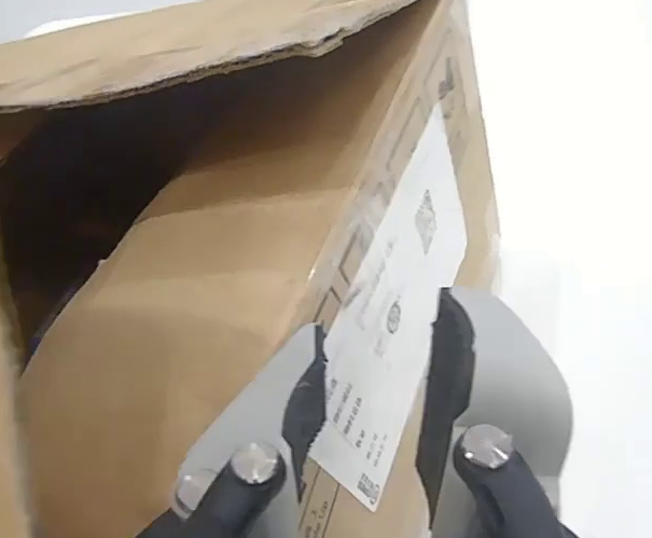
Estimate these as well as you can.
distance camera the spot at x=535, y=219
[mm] 323 millimeters
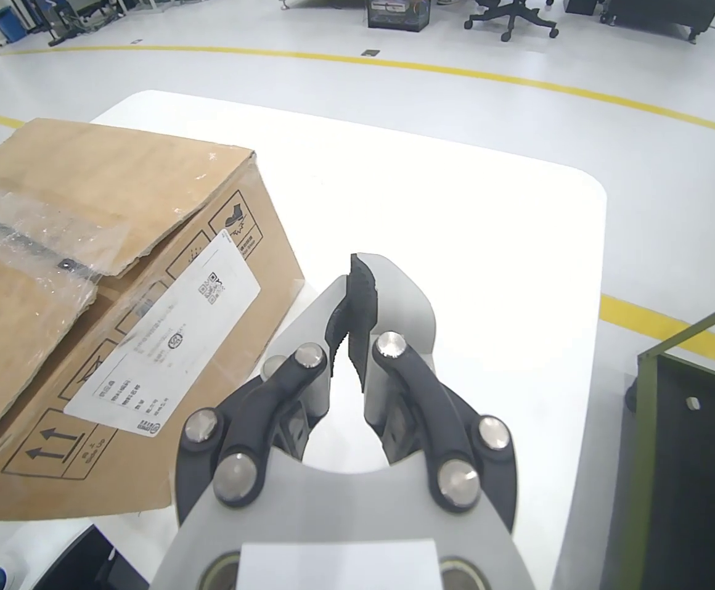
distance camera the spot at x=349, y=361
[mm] 289 millimeters
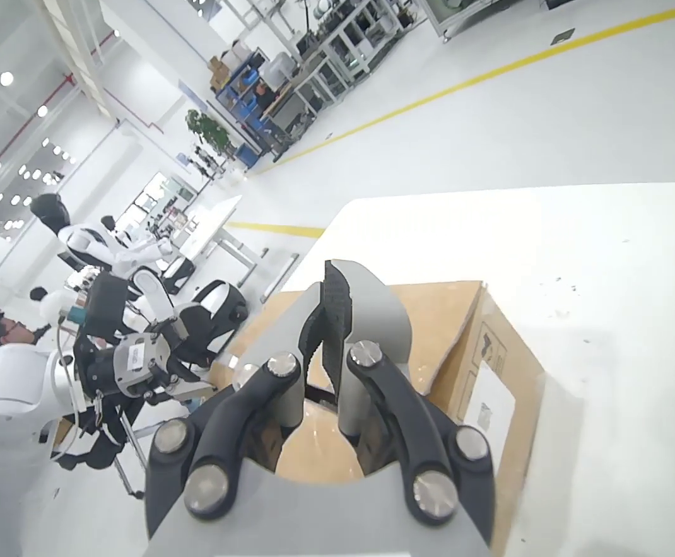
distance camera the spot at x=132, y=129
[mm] 5702 millimeters
